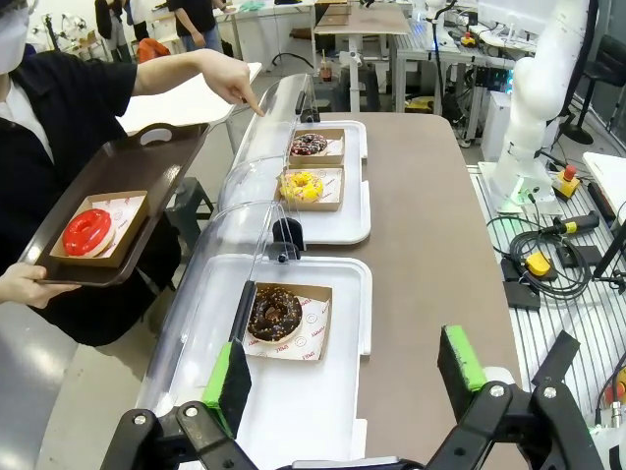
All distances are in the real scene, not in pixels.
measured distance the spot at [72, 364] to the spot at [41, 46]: 134 in
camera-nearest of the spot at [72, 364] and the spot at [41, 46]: the spot at [72, 364]
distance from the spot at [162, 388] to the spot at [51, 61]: 24 in
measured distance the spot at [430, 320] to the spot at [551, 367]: 13 in
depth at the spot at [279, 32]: 139 in
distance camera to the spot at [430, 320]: 22 in
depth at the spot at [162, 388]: 18 in
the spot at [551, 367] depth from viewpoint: 23 in
